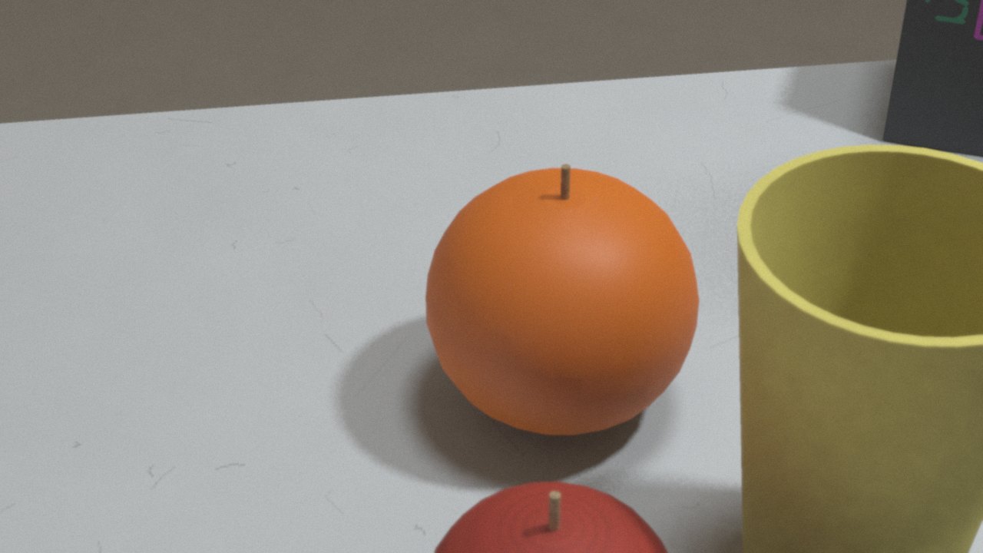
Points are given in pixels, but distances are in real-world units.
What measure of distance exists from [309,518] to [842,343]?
0.17 metres

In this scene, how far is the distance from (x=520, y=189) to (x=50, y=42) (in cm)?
192.2

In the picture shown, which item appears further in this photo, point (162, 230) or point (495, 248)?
point (162, 230)

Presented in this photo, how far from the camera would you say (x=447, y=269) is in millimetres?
444

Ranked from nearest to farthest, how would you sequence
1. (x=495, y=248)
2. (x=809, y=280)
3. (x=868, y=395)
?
(x=868, y=395), (x=809, y=280), (x=495, y=248)

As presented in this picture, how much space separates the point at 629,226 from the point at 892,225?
0.07 meters

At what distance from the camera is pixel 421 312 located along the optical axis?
0.52 m

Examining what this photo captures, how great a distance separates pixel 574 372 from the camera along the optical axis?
1.408ft

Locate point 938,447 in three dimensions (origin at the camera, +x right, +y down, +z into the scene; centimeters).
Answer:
(9.9, 3.8, 35.4)

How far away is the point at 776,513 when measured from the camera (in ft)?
1.28

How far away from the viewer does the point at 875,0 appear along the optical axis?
233.8 cm

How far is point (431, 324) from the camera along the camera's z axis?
0.45 meters

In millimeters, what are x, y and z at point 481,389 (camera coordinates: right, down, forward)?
(-3, 31, 443)

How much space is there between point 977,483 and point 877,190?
0.249ft

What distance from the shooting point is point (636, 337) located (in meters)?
0.43

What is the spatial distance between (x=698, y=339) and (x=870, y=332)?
17.2 cm

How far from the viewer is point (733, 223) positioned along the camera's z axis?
55.7 centimetres

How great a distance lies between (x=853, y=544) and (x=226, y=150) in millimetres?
304

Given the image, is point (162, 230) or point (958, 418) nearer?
point (958, 418)

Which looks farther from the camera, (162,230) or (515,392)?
(162,230)

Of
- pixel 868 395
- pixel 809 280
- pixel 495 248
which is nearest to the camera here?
pixel 868 395

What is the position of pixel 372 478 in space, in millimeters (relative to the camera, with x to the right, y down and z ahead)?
(-34, 58, 457)

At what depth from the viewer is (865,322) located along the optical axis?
41.6 cm
